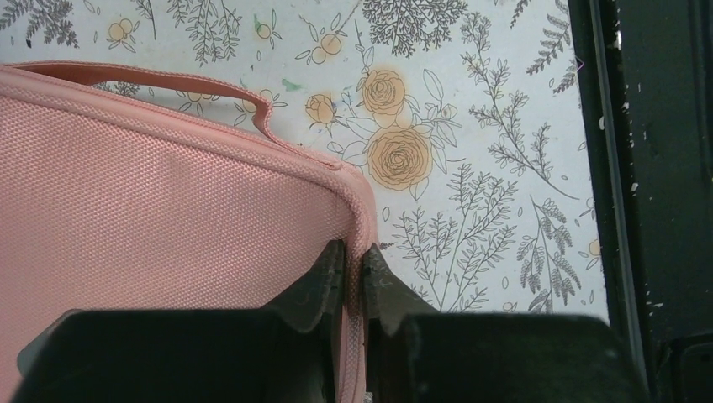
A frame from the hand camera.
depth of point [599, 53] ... 211 mm
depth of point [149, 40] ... 223 mm
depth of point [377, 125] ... 224 mm
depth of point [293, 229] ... 141 mm
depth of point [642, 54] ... 208 mm
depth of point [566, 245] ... 229 mm
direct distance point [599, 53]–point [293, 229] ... 207 mm
